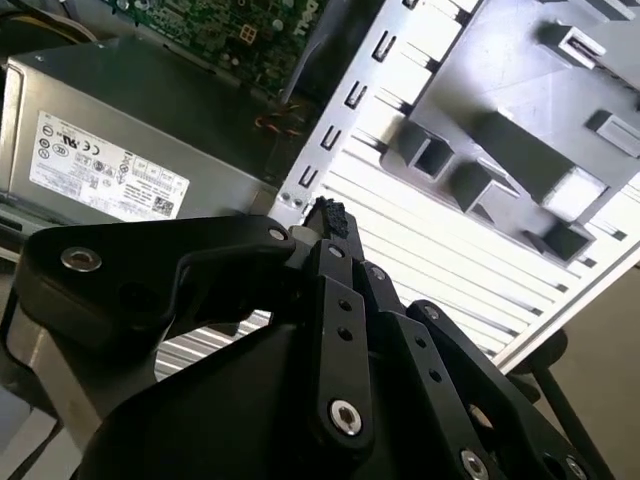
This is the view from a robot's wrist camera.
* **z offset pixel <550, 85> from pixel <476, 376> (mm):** 226
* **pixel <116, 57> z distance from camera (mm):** 246
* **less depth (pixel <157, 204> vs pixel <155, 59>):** pixel <157, 204>
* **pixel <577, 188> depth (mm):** 224
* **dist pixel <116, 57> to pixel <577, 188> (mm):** 289
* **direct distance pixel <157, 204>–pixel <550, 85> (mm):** 318
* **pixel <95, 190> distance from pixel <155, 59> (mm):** 122
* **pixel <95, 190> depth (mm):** 216
